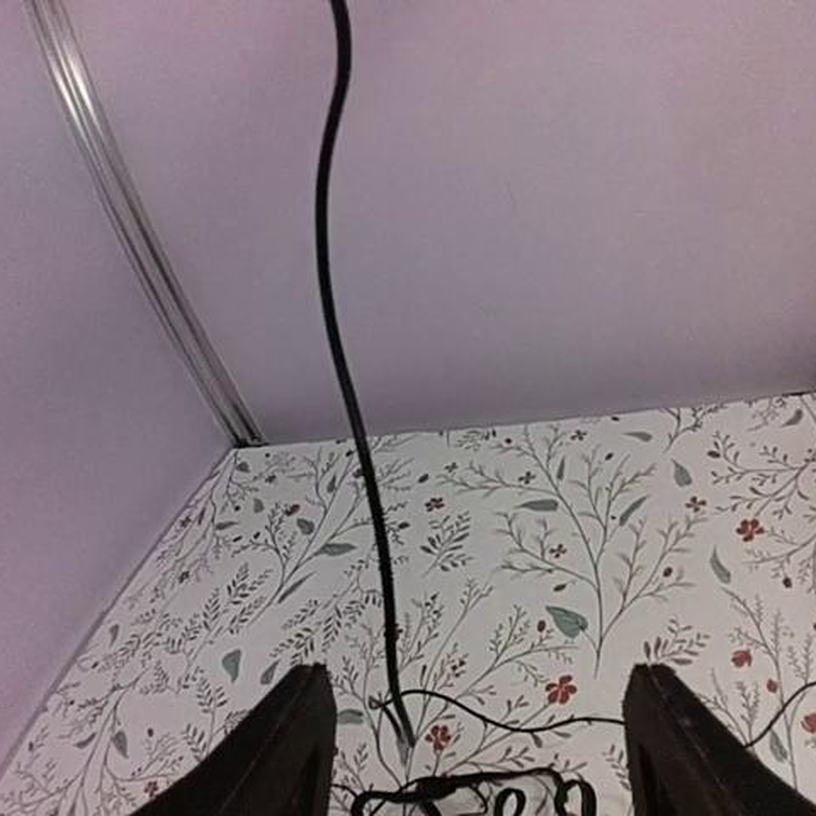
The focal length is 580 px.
how far is the matte printed cloth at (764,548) away from the gripper tips
No need to be exact. Answer in a sentence.
Answer:
The distance from the fingertips to the matte printed cloth is 305 millimeters.
